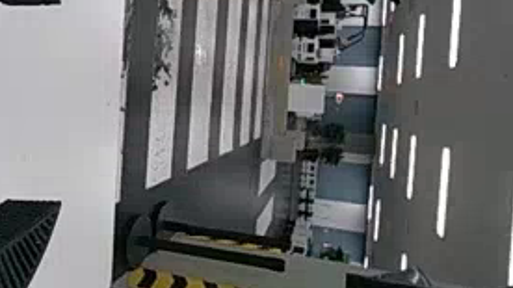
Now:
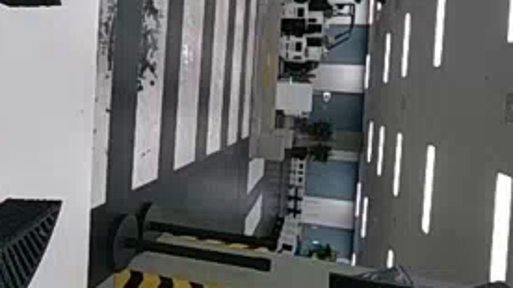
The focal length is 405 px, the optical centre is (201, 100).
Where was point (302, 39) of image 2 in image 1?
[314, 41]
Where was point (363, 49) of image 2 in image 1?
[376, 50]
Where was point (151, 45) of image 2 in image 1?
[165, 45]
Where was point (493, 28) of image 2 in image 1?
[511, 28]
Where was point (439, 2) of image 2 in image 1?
[455, 3]
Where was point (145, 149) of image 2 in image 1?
[159, 149]
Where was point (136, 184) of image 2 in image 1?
[150, 184]
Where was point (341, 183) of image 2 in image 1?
[353, 185]
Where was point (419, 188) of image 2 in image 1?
[433, 191]
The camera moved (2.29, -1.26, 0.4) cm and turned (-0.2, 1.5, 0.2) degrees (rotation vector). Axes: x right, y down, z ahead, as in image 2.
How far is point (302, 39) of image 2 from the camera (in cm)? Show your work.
Same point in image 1: (314, 41)
Lens distortion: small
Without the rotation = (314, 41) rotated by (0.2, -1.5, -0.2) degrees = (302, 40)
Shift in y = 40 - 39 = 1 px, too small to triangulate
Depth by eye: about 901.4 cm
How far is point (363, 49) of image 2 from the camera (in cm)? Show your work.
Same point in image 1: (376, 50)
Lens distortion: small
Without the rotation = (376, 50) rotated by (0.2, -1.5, -0.2) degrees = (363, 49)
Shift in x = 363 - 363 = 0 px, too small to triangulate
Depth by eye: about 1182.5 cm
